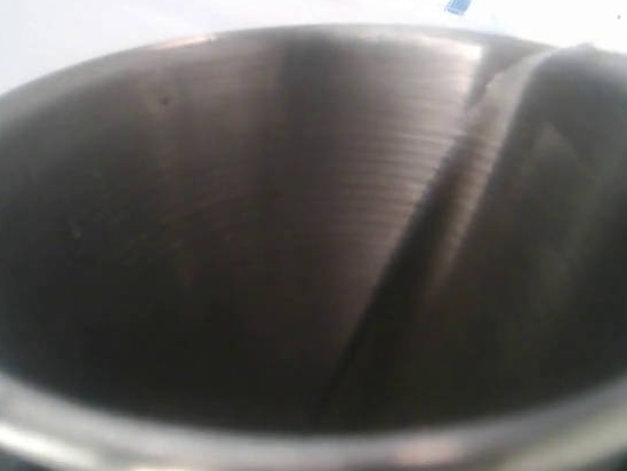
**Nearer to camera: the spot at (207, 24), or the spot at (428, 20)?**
spot at (207, 24)

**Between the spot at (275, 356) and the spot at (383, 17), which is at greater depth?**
spot at (383, 17)

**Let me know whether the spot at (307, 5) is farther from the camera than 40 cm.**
Yes.

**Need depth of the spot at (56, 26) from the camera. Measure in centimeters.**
46.6

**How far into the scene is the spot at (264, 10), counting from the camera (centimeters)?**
54.3

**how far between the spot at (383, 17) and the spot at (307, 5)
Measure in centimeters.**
8.2

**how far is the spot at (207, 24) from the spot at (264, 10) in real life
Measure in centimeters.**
6.5

